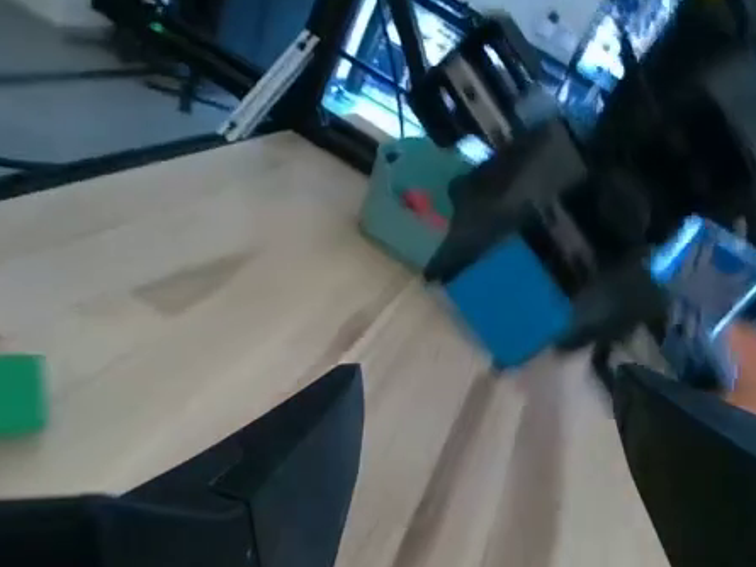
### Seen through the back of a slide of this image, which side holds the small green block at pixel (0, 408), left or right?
right

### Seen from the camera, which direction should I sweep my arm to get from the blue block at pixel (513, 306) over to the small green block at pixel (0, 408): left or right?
left

